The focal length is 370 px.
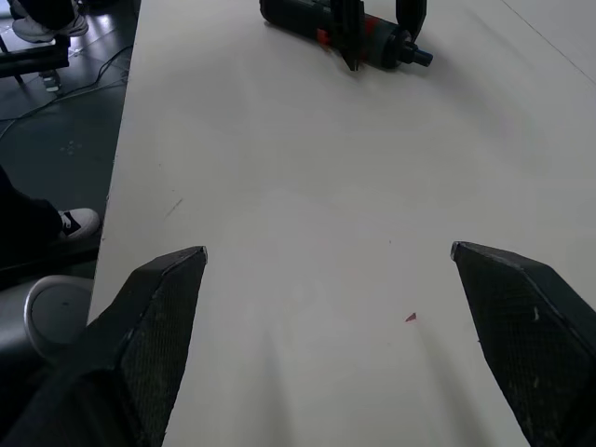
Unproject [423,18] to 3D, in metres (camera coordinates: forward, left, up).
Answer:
(0.313, -0.112, 0.178)

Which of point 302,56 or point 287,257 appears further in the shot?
point 302,56

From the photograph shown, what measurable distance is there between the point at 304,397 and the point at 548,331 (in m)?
0.123

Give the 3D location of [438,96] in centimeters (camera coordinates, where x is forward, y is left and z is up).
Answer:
(29.1, -11.5, 10.2)

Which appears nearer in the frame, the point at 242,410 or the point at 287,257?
the point at 242,410

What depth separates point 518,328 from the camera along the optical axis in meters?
0.072

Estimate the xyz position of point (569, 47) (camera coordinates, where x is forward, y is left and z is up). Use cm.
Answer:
(33.4, -25.4, 16.3)

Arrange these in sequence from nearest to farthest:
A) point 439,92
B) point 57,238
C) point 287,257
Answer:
point 287,257, point 439,92, point 57,238

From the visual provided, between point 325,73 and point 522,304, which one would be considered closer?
point 522,304

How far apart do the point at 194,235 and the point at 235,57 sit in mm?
190

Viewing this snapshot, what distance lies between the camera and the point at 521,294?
0.072 m

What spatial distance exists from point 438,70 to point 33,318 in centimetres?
39.8

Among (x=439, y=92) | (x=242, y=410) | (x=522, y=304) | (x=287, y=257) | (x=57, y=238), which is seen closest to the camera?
(x=522, y=304)

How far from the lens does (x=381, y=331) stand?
181mm

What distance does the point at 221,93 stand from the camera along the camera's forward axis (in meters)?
0.296

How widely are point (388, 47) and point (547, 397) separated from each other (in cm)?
29.3

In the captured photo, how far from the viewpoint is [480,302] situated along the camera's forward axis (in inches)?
3.46

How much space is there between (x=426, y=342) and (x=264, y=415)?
8.3 cm

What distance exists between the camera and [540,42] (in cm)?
33.9

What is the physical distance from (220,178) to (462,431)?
19.1cm

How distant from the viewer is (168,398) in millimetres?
72

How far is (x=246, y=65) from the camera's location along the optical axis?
31.8cm

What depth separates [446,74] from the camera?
30.8 cm
